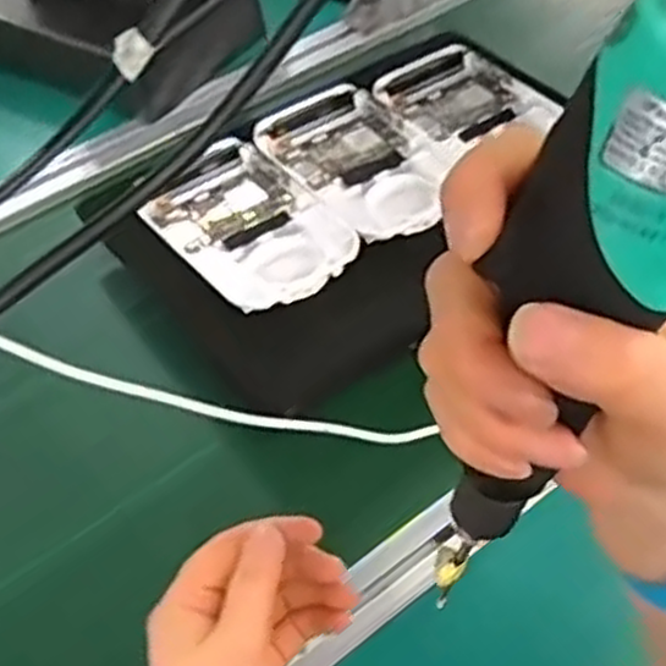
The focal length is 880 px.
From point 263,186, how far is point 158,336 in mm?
129

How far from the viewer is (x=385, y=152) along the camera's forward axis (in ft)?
2.163

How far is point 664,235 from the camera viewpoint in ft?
0.608

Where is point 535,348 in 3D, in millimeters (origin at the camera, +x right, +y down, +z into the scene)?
(46, 4, 198)

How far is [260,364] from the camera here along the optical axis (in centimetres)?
55.4

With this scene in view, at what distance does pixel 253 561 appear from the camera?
380 millimetres

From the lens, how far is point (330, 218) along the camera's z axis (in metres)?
0.617

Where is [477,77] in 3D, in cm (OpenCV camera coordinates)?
(11.4, -19.1, 71.5)

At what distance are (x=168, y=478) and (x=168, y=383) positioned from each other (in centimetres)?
18.9

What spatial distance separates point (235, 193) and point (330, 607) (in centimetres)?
32.9

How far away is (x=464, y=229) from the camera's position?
200 mm

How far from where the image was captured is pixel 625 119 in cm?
17.8

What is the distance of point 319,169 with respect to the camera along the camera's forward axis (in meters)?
0.654

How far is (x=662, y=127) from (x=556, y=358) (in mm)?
52

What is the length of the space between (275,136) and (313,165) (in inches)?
1.58

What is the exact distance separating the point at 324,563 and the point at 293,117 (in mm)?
384

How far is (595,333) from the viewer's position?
7.77 inches

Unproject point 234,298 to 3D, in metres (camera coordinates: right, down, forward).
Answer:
(-0.059, -0.018, 0.565)
